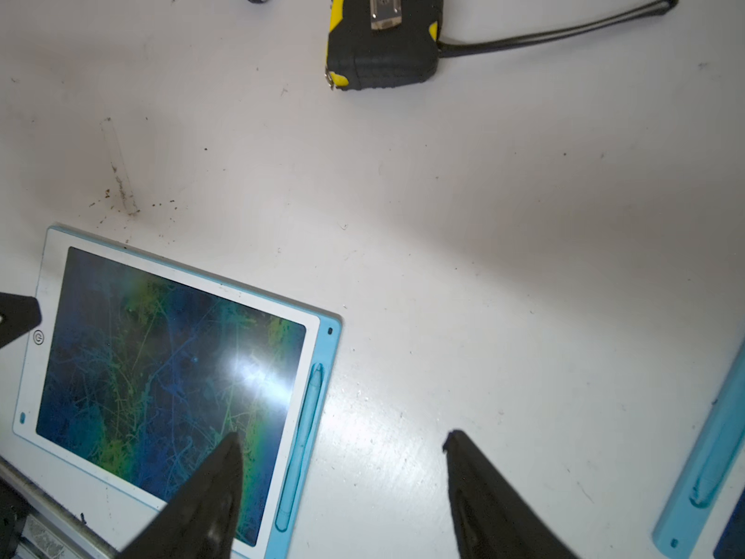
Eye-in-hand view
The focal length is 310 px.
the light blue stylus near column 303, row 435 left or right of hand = left
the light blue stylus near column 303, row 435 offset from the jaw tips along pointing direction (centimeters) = 9.7
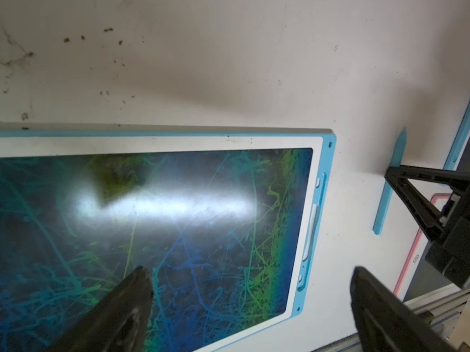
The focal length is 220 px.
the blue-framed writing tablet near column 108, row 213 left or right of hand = left
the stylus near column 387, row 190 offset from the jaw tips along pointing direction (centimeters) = 14.2
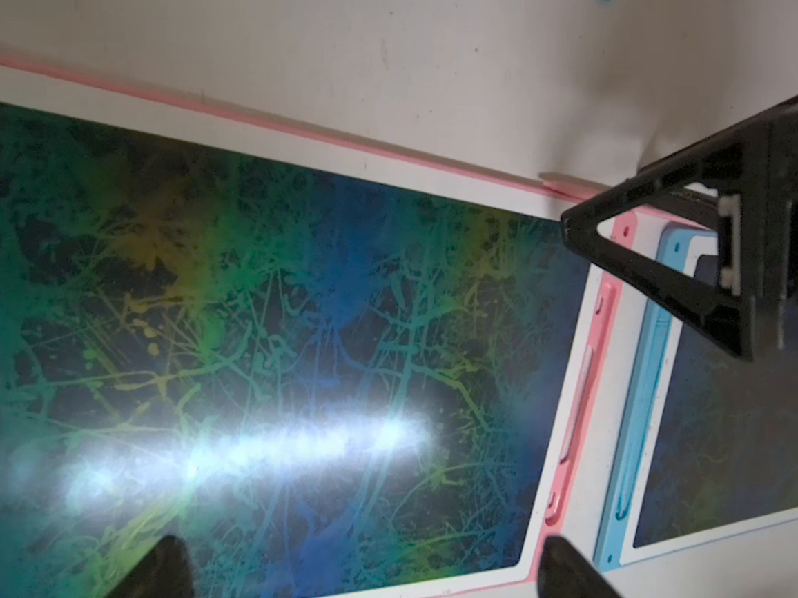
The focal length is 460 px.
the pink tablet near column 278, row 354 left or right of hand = left
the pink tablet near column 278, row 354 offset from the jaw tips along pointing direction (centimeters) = 8.5
